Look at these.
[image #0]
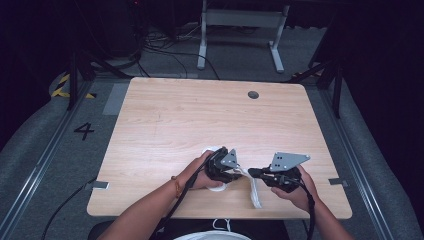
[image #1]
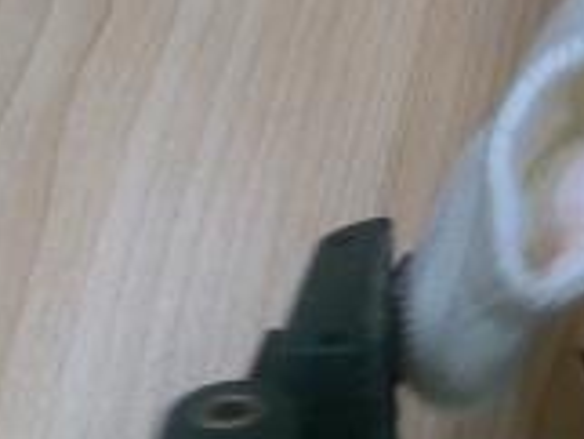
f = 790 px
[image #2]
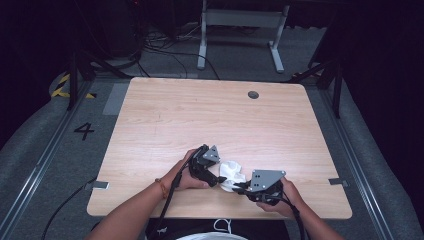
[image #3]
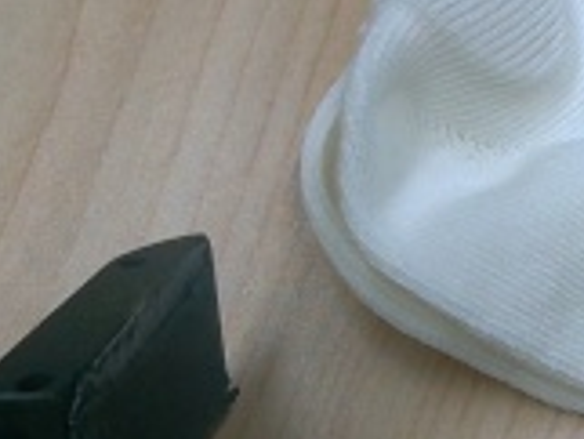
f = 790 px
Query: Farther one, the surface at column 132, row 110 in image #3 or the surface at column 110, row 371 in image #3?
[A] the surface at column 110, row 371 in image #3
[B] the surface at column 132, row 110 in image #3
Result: [B] the surface at column 132, row 110 in image #3
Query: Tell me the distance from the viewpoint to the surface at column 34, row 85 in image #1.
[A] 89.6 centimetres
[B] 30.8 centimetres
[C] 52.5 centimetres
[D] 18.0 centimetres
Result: [D] 18.0 centimetres
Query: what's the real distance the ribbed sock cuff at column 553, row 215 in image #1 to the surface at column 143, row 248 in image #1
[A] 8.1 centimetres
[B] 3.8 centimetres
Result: [A] 8.1 centimetres
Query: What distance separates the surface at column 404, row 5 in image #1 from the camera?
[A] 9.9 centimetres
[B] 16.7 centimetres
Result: [B] 16.7 centimetres
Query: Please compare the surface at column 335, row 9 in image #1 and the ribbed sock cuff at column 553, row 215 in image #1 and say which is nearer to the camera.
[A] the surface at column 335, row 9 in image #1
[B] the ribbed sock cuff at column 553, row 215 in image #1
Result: [B] the ribbed sock cuff at column 553, row 215 in image #1
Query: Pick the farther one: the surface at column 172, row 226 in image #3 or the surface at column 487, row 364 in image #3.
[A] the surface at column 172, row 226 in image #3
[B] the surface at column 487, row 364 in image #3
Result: [A] the surface at column 172, row 226 in image #3
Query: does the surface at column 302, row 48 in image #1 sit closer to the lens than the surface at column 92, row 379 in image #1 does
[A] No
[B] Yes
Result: [A] No
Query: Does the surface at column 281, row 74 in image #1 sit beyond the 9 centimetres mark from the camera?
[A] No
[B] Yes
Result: [B] Yes
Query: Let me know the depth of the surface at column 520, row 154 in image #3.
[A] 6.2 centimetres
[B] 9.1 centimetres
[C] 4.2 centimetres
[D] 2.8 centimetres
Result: [B] 9.1 centimetres
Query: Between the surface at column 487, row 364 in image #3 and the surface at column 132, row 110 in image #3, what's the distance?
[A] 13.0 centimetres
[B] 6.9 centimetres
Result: [B] 6.9 centimetres
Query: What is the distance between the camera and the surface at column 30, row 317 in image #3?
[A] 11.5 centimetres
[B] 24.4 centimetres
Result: [A] 11.5 centimetres
